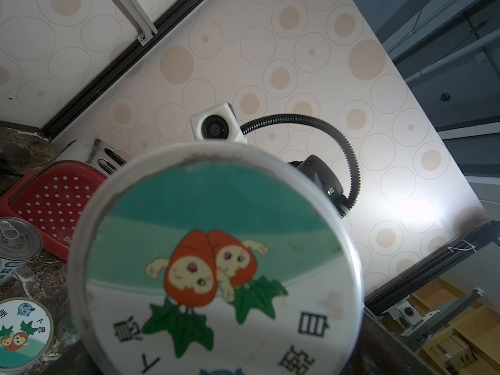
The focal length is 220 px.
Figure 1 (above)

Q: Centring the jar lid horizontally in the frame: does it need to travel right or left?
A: right
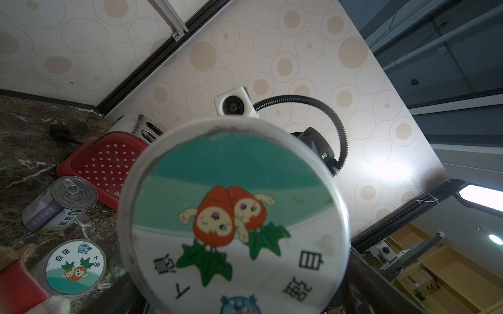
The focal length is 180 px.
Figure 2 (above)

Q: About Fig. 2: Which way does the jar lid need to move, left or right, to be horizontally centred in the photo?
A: right
